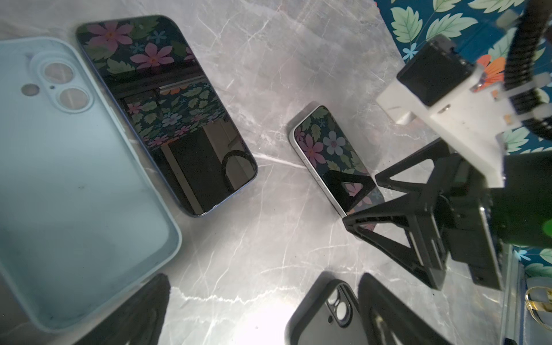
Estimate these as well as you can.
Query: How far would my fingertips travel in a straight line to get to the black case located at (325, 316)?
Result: around 128 millimeters
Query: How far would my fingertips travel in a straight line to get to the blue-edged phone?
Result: around 131 millimeters
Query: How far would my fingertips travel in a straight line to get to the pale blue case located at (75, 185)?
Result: around 127 millimeters
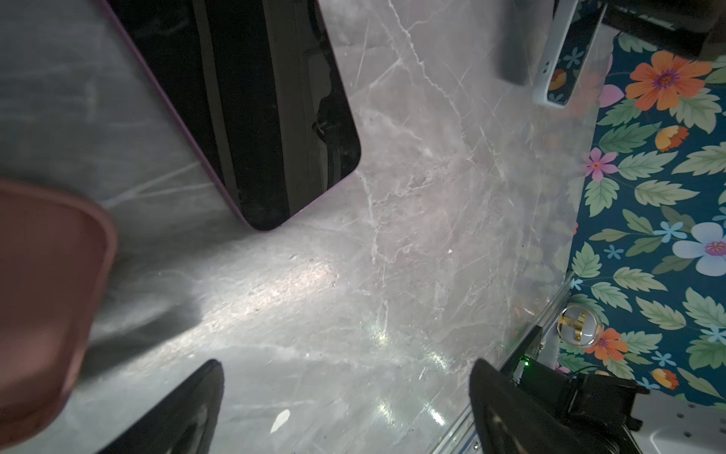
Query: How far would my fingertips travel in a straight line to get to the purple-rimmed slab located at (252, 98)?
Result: around 108 millimeters
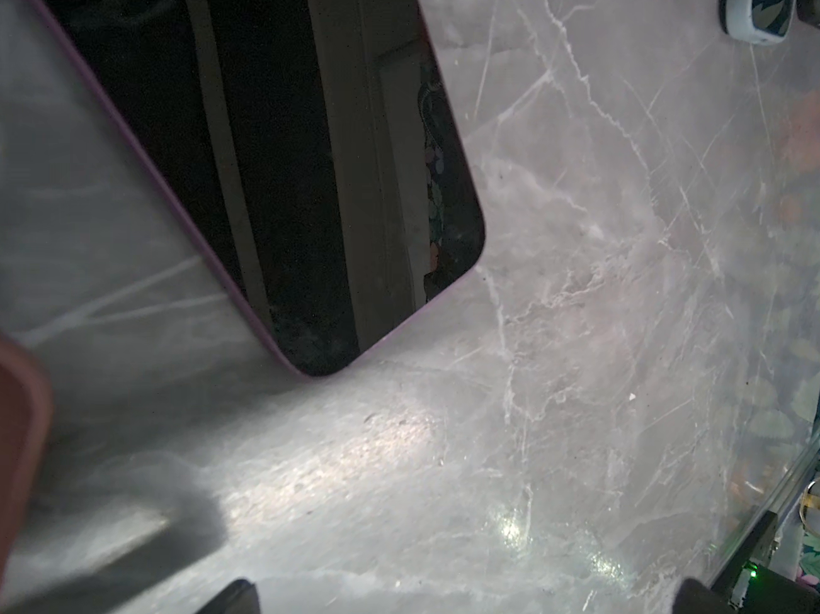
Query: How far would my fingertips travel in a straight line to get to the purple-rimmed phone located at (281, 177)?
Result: around 99 millimeters
